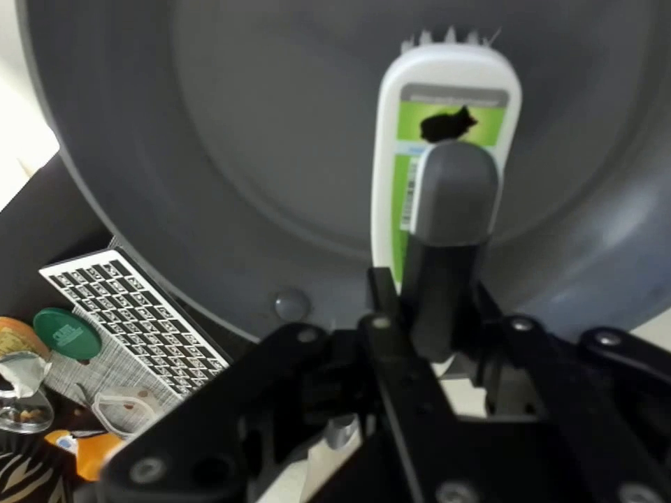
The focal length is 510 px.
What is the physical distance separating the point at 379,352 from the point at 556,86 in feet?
0.377

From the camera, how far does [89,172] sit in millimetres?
169

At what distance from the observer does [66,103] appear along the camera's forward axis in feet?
0.515

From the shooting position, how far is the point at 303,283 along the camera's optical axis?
21.7 centimetres

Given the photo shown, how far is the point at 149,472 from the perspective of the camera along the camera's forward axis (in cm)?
8.1

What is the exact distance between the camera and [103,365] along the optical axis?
27.15 inches

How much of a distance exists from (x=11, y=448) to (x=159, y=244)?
967mm

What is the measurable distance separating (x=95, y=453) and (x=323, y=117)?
739 mm

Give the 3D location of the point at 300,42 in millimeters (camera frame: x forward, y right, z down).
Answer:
(177, -12, -72)

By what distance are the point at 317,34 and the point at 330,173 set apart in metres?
0.054

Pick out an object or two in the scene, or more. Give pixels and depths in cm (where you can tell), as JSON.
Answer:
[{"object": "glass lid", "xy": [33, 409]}, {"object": "orange packet", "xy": [94, 455]}, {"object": "can", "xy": [15, 334], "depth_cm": 64.8}, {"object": "green lid", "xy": [66, 333], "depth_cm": 65.3}, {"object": "board", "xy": [135, 314], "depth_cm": 53.8}, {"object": "brush", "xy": [414, 119], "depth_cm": 15.0}]

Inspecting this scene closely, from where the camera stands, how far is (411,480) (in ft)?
0.236

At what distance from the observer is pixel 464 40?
0.551 feet

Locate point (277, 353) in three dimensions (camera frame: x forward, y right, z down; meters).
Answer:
(0.114, -0.013, 0.023)

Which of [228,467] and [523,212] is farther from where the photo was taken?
[523,212]

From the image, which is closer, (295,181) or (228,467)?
(228,467)

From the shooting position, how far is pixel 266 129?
0.197 m

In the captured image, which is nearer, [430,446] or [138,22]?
[430,446]
